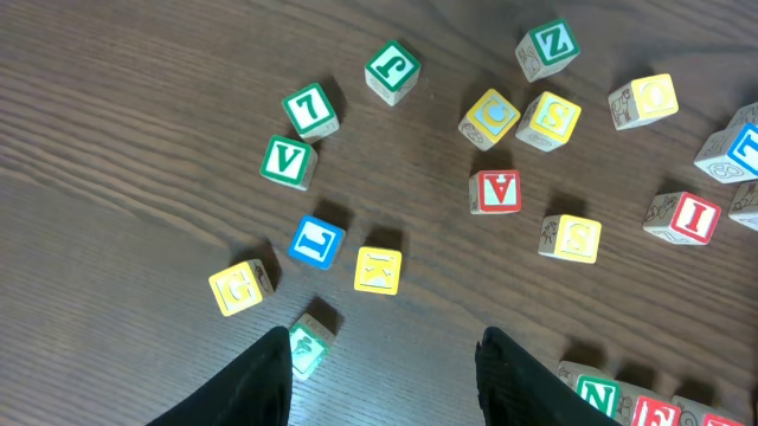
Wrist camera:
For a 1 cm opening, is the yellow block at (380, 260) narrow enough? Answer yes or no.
No
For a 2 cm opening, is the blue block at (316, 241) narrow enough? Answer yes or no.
No
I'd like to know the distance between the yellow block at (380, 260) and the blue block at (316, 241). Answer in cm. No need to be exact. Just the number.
5
